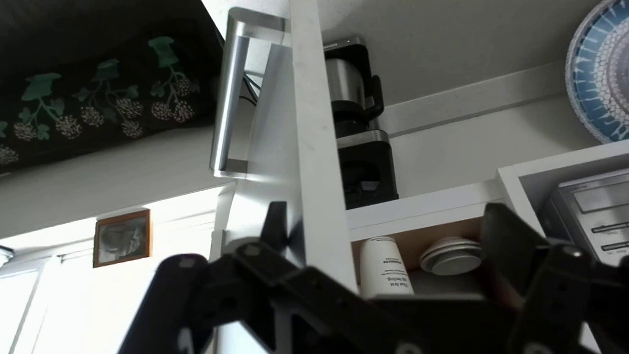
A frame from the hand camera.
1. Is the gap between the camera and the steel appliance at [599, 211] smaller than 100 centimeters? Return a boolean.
True
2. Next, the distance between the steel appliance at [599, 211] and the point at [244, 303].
Approximately 47.4 centimeters.
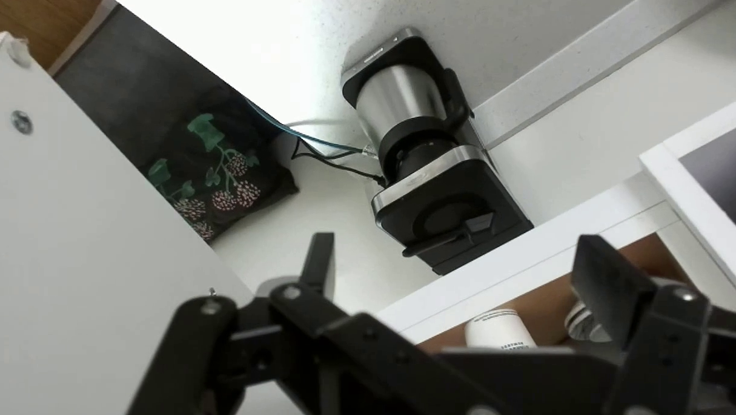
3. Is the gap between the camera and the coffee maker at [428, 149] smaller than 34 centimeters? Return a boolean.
False
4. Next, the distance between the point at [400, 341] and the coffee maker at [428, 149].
Approximately 58.3 centimeters.
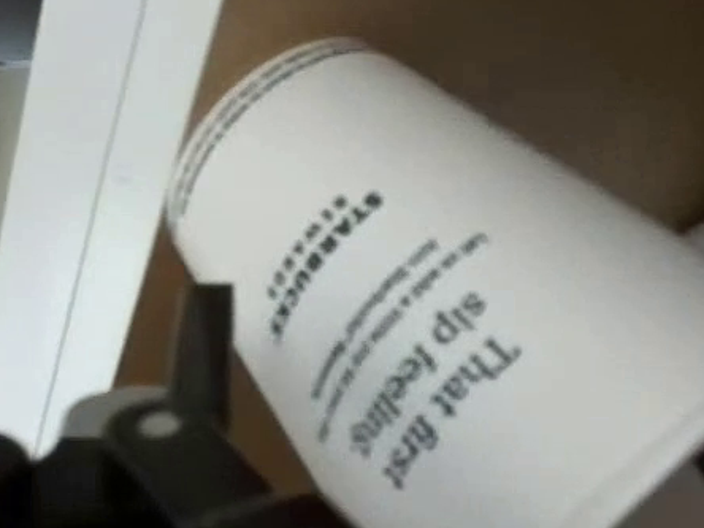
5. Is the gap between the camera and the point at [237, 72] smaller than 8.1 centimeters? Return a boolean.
False
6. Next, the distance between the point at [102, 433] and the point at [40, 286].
Approximately 12.7 centimeters.
